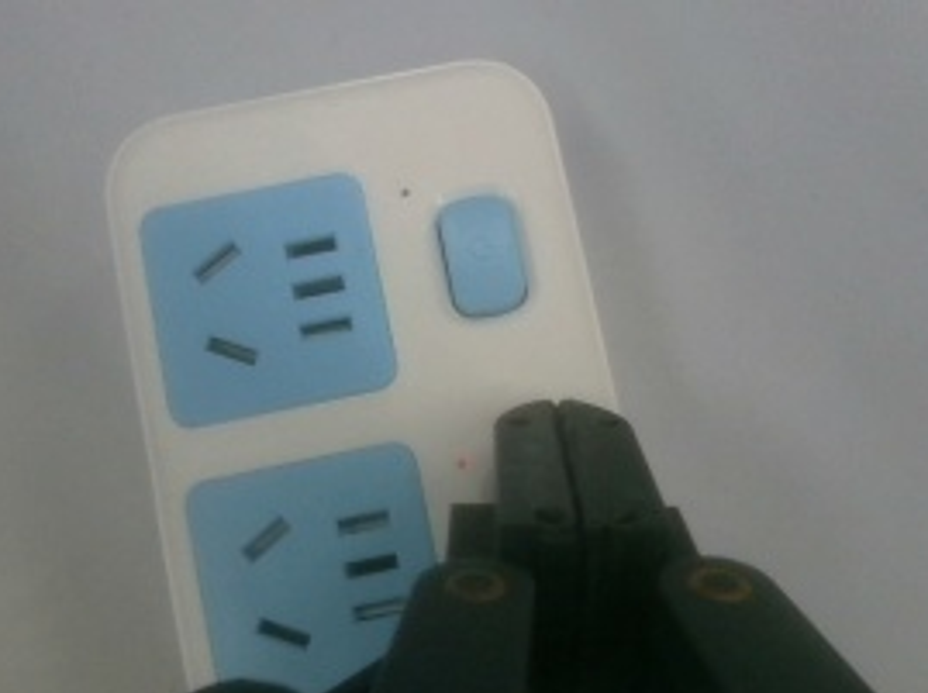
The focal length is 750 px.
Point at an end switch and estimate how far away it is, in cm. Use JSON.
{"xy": [484, 256], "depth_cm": 11.2}
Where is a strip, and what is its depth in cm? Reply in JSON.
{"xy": [277, 170], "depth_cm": 11.4}
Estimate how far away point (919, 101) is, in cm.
14.8
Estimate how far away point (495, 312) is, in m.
0.111
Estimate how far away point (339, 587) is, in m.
0.108
